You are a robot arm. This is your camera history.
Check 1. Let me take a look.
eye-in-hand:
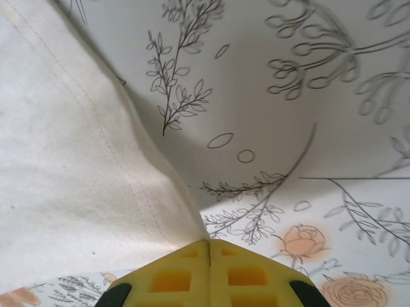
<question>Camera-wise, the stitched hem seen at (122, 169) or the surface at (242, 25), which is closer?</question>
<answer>the surface at (242, 25)</answer>
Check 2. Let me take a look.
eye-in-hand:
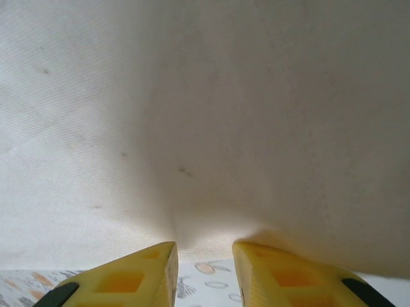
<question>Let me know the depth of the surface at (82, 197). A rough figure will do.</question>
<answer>approximately 4 in</answer>
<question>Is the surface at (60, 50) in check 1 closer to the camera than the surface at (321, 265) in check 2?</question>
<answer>nope</answer>
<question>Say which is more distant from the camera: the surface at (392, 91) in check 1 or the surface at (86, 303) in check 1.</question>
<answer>the surface at (86, 303) in check 1</answer>
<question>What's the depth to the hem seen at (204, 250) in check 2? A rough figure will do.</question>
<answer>approximately 4 in</answer>
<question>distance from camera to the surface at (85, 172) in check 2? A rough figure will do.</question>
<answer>approximately 4 in</answer>
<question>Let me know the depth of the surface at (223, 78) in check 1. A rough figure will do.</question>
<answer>approximately 3 in</answer>
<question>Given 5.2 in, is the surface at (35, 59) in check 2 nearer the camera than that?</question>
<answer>yep</answer>
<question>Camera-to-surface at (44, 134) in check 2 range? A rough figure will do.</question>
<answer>approximately 3 in</answer>
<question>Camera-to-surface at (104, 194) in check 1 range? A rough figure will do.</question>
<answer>approximately 5 in</answer>
